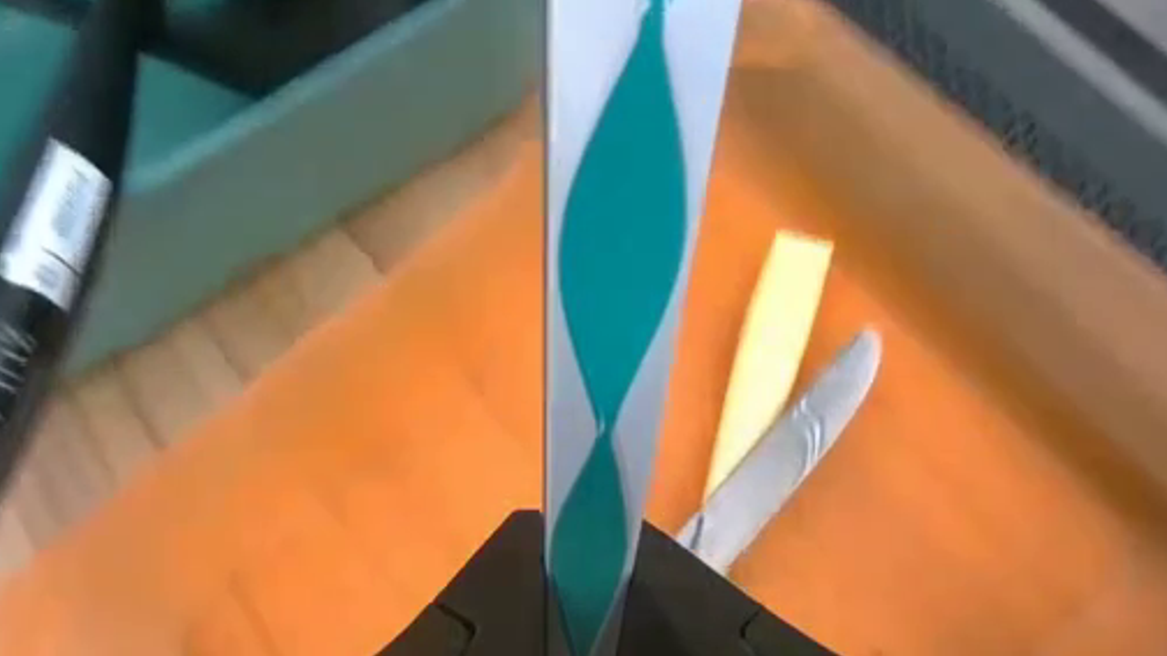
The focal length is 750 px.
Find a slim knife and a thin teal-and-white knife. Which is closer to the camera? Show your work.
Slim knife: at (718, 534), depth ≈ 21.0 cm
Thin teal-and-white knife: at (637, 42), depth ≈ 5.6 cm
Compare the depths: 5.6 < 21.0
Answer: thin teal-and-white knife
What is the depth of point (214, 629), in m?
0.23
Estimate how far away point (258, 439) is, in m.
0.24
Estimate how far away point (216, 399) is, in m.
0.24
